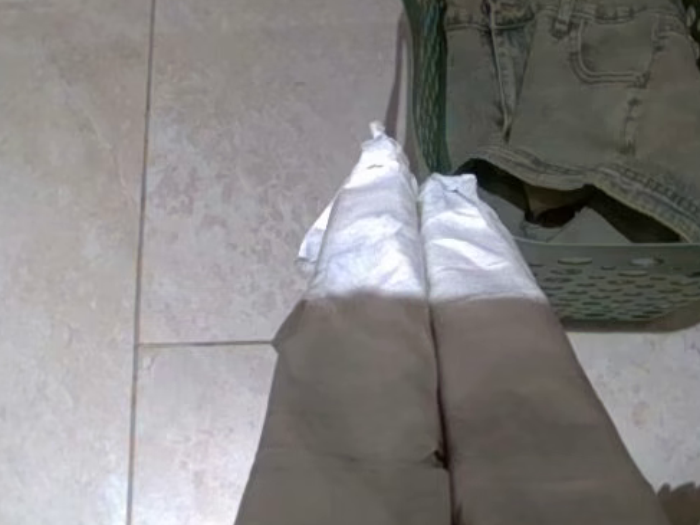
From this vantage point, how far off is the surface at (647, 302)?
about 636 mm
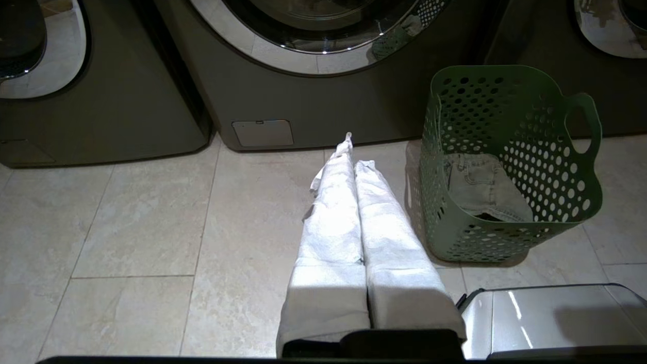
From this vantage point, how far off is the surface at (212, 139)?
about 1022 mm
